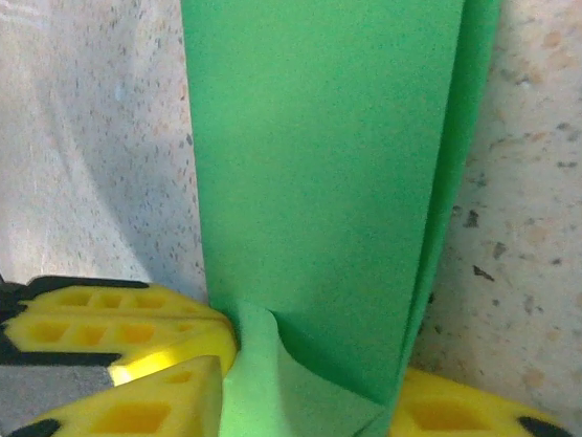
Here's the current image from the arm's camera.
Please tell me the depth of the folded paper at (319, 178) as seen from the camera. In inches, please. It's about 3.7in away.
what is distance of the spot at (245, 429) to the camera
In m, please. About 0.129m from the camera.
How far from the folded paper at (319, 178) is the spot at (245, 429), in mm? approx 86mm
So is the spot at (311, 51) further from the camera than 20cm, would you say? No.
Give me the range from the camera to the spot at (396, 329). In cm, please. The spot at (396, 329) sits about 8.1cm away.
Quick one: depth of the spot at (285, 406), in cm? 10.9cm from the camera.
